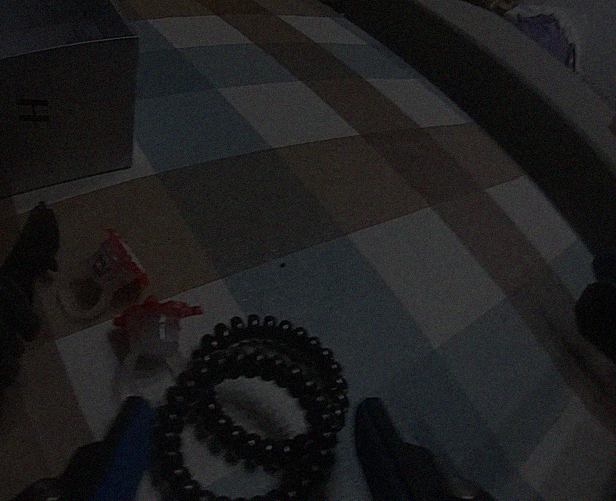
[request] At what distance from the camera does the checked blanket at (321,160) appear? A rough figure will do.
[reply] 0.22 metres.
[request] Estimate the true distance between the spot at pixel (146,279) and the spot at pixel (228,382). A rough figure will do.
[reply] 0.04 metres.
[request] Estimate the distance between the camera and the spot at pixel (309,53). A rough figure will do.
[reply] 0.32 metres.
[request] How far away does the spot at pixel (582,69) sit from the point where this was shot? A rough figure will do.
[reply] 1.13 metres.
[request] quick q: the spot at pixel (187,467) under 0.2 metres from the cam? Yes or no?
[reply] Yes.
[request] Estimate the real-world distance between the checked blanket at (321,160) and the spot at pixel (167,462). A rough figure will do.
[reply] 0.17 metres.
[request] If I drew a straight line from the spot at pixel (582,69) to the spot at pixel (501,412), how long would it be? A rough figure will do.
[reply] 1.46 metres.
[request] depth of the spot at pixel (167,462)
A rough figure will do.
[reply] 0.10 metres.
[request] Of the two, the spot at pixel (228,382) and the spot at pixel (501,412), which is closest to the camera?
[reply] The spot at pixel (228,382).
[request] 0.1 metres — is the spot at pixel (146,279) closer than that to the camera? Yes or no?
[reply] No.
